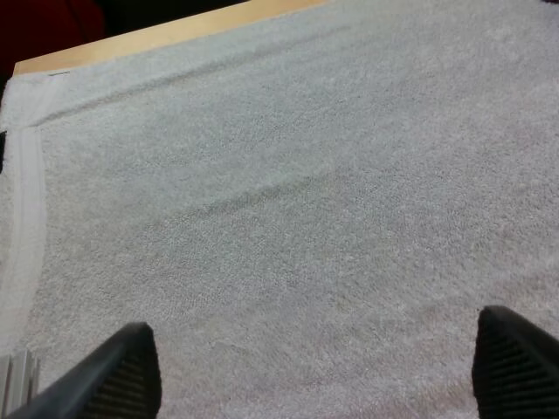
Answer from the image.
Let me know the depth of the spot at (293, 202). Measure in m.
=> About 0.363 meters.
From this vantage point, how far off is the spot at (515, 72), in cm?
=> About 40.6 centimeters.
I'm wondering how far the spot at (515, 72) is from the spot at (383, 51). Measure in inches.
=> About 4.1 inches.
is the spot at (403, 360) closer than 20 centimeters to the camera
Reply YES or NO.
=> NO.
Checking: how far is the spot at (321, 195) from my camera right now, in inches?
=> About 14.3 inches.
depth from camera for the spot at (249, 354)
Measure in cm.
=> About 30.3 centimeters.
